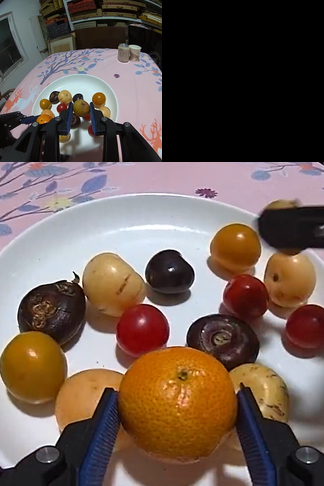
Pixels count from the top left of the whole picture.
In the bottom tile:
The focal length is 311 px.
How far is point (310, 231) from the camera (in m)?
0.113
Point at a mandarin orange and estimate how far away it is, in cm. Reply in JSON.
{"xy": [177, 404], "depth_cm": 10.2}
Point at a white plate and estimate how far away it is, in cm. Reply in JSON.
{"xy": [20, 271], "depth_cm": 20.3}
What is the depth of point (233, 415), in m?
0.111
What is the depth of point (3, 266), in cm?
19.3
